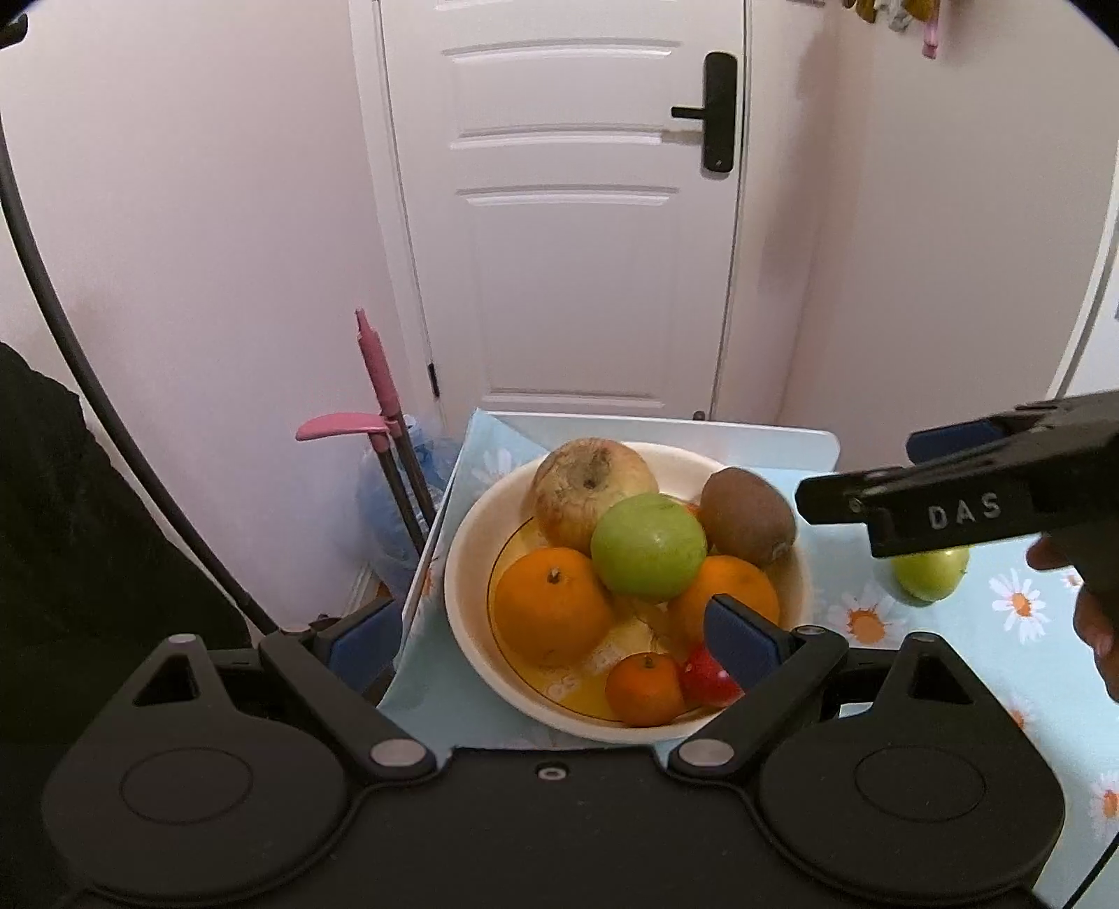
Sweeping a ruler's edge bottom-to-top across the picture, which object does it meet first, the brown kiwi or the red fruit at <707, 680>? -> The red fruit.
Splitting the photo down the middle, which half would be safe to throw away if the brown kiwi is needed, left or right? -> Left.
Reading the image line by line, starting at the top like a page of text, which of the blotchy yellow apple at <593, 483> or the small tangerine at <644, 689> comes earlier? -> The blotchy yellow apple.
Which side of centre, right or left, is the only one the brown kiwi is absent from? -> Left.
